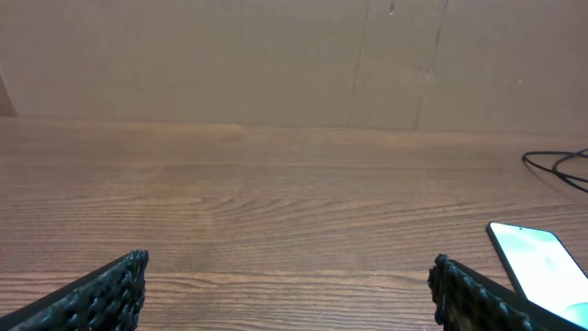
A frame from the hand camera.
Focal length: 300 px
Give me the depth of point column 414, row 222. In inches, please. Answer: 14.8
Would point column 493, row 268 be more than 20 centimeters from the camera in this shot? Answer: yes
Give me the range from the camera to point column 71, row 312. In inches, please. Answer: 2.5
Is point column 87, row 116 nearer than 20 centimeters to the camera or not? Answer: no
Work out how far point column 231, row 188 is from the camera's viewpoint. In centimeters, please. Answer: 41.7
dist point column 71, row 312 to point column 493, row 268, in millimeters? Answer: 375
